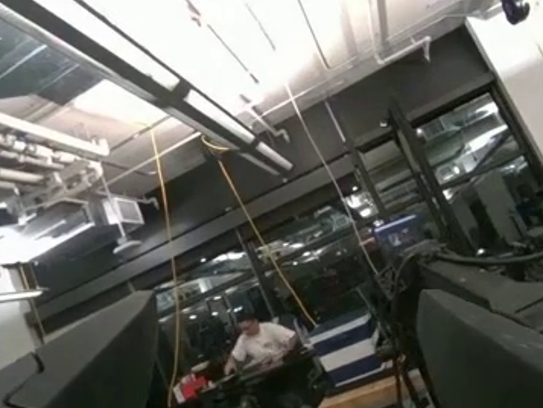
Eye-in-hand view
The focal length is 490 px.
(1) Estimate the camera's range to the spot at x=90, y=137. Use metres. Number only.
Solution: 3.99
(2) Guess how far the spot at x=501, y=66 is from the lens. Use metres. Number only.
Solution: 4.09
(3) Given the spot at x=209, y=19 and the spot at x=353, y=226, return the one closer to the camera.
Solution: spot at x=209, y=19
